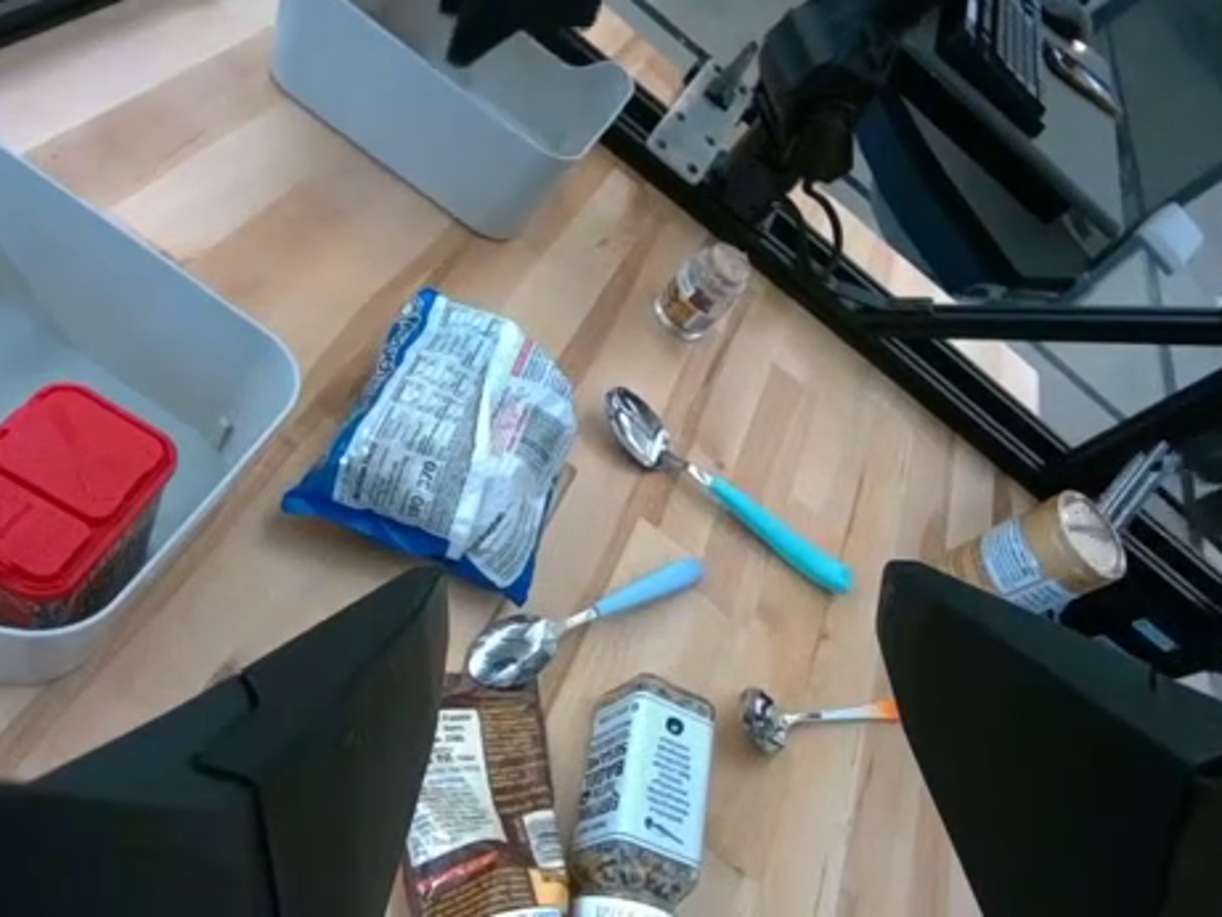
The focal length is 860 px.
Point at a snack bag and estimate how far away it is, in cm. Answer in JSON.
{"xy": [441, 438], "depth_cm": 37.9}
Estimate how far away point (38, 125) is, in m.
0.412
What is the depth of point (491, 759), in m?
0.363
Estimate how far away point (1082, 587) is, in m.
0.511
